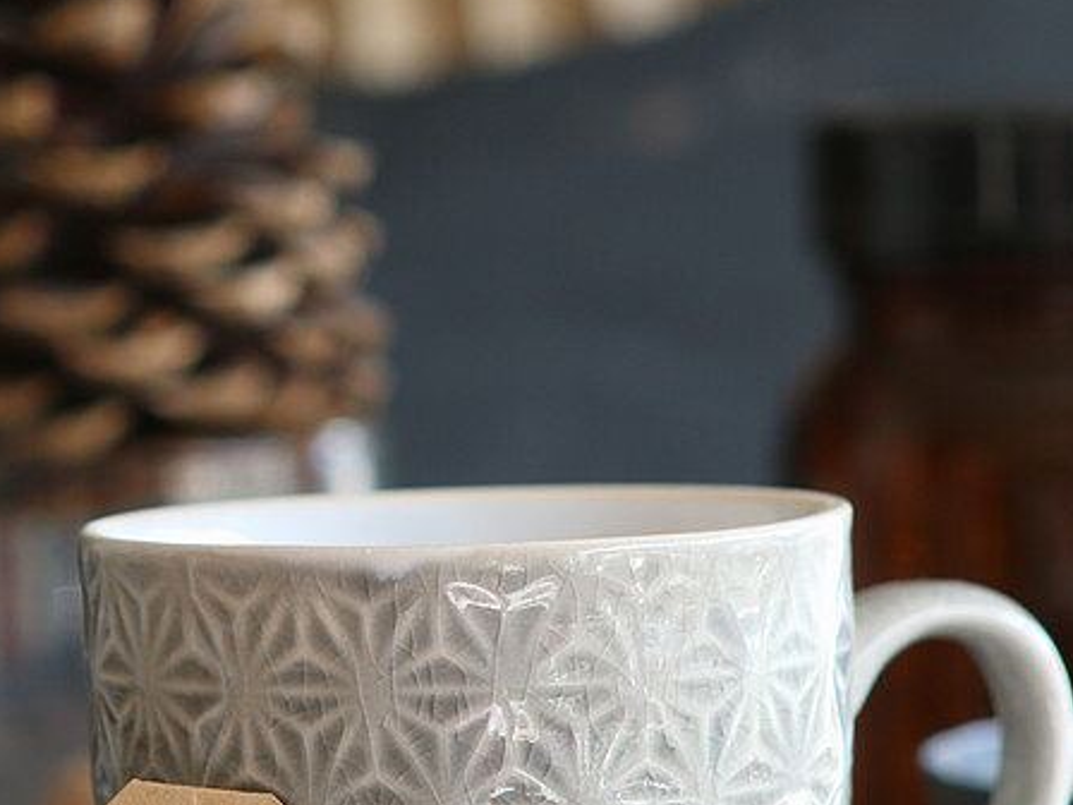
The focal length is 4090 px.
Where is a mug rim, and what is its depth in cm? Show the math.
Pixel: (384, 511)
Opposite edges: (85, 533), (849, 511)
Apparent size = √((849 − 85)² + (533 − 511)²) = 764 px
Physical size ≈ 8.7 cm
Distance from the camera = focal length × physical size / apparent size = 4090 × 8.7 / 764 = 46.6 cm
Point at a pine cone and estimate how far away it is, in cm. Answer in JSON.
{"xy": [123, 200], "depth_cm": 66.9}
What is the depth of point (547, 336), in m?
0.903
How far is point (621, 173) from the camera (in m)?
0.896
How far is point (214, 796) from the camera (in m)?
0.420
